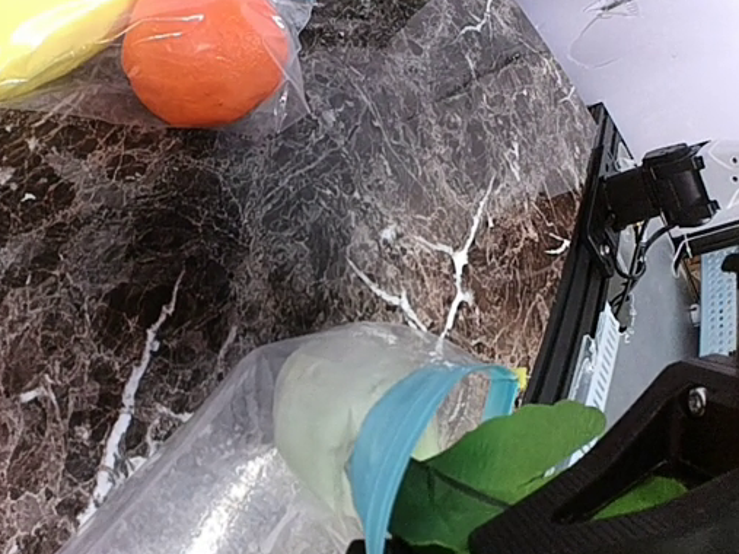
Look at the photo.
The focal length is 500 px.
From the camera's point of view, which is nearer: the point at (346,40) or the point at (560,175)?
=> I'd say the point at (346,40).
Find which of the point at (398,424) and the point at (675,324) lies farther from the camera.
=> It's the point at (675,324).
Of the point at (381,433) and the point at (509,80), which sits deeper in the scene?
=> The point at (509,80) is deeper.
